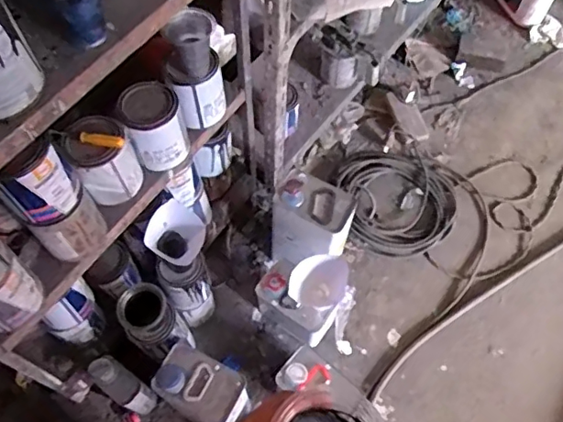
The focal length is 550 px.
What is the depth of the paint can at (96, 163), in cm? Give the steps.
Edge pixels: (83, 118), (125, 202)
Physical span ≈ 17.0 cm
Span in pixels = √((125 − 83)² + (202 − 118)²) = 94 px
Depth = focal length × physical span ÷ span in pixels = 550 × 17.0 ÷ 94 = 99.5 cm
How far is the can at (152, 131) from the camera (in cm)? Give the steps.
Edge pixels: (133, 84), (176, 166)
Physical span ≈ 17.4 cm
Span in pixels = √((176 − 133)² + (166 − 84)²) = 93 px
Depth = focal length × physical span ÷ span in pixels = 550 × 17.4 ÷ 93 = 102.9 cm
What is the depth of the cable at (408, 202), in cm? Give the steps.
Edge pixels: (335, 184), (453, 185)
Physical span ≈ 33.8 cm
Span in pixels = √((453 − 335)² + (185 − 184)²) = 118 px
Depth = focal length × physical span ÷ span in pixels = 550 × 33.8 ÷ 118 = 157.5 cm
